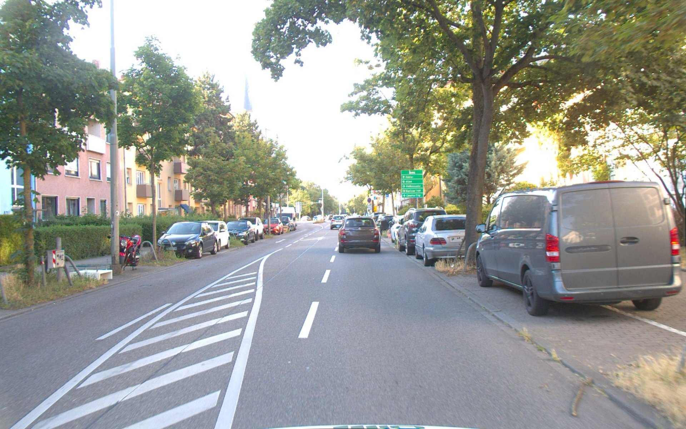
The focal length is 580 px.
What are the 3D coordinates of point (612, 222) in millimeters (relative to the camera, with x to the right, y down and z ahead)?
(3560, 147, 7788)

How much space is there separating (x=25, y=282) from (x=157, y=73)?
10.4 metres

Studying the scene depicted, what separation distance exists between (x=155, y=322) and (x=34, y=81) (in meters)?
5.37

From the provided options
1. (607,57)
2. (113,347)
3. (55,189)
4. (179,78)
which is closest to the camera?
(607,57)

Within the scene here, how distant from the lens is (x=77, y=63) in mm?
12627

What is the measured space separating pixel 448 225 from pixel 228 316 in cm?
884

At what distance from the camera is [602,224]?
781 cm

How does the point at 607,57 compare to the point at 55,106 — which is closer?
the point at 607,57

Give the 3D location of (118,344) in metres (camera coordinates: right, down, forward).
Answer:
(-2.89, 1.60, 7.25)

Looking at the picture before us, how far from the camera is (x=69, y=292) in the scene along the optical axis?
13110 mm

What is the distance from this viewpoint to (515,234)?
30.8 ft

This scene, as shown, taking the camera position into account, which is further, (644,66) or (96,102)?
(96,102)

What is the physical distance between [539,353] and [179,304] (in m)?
6.62

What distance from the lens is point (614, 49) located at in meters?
5.63

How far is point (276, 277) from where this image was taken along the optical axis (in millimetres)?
14107

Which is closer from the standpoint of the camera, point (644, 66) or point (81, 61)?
point (644, 66)

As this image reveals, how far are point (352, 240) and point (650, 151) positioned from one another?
11.0m

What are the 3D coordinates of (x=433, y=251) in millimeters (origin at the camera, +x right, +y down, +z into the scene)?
(2356, 1076, 15934)

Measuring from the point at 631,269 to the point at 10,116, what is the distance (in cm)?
1292

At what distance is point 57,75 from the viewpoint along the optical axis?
11220mm

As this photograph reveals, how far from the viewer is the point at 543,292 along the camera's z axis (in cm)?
811

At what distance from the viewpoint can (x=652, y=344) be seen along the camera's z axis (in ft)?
21.3

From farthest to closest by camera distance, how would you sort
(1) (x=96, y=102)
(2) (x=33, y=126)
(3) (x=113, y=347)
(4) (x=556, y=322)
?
(1) (x=96, y=102)
(2) (x=33, y=126)
(4) (x=556, y=322)
(3) (x=113, y=347)
